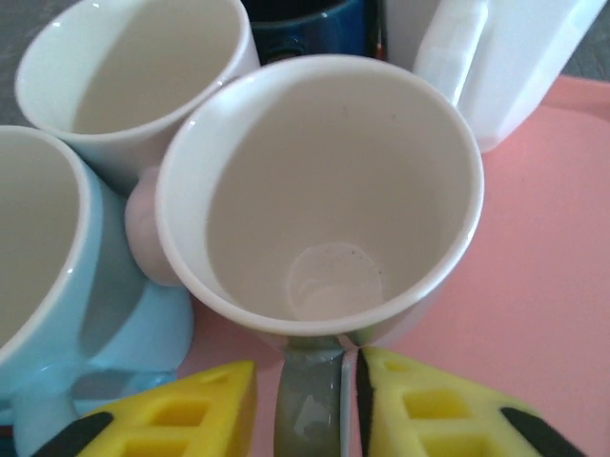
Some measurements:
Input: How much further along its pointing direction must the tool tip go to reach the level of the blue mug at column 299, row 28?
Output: About 0.100 m
